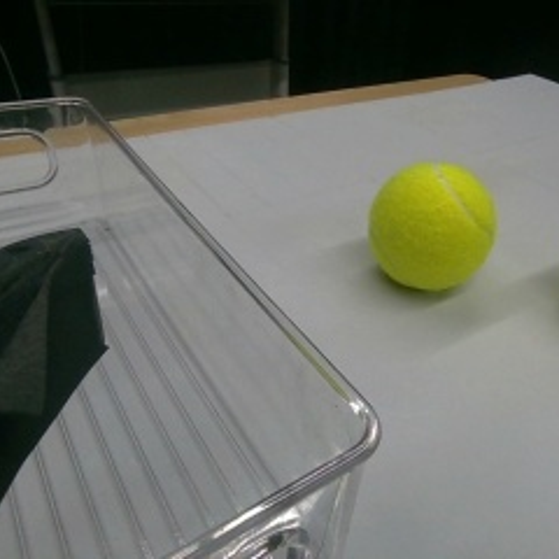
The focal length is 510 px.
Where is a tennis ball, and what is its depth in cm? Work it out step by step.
Pixel: (434, 215)
Opposite edges: (369, 227), (494, 227)
Size in the image = 494 - 369 = 125 px
Real size ~ 6.2 cm
Depth = focal length * real size / size in the image = 510 * 6.2 / 125 = 25.3 cm
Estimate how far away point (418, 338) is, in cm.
24.4
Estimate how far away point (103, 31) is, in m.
1.43
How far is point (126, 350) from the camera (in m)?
0.22
